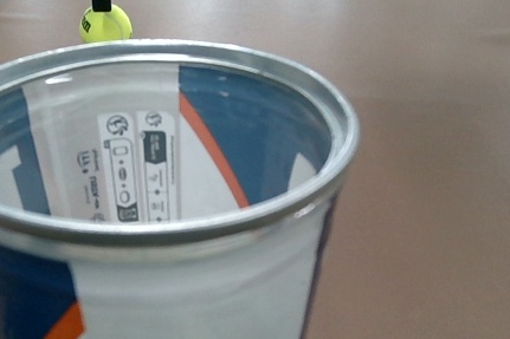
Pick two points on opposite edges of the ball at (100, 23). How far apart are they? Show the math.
Actual span ≈ 6.0 cm
Edges: (80, 25), (130, 21)
Apparent span = √((130 - 80)² + (25 - 21)²) = 50 px
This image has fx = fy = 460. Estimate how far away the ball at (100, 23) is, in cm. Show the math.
Depth = focal length × actual span / apparent span = 460 × 6.0 / 50 = 55.2 cm
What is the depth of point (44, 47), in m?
0.64
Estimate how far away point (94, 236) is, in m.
0.07
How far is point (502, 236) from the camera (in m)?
0.36
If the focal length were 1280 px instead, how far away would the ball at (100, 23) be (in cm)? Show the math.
Depth = focal length × actual span / apparent span = 1280 × 6.0 / 50 = 153.6 cm
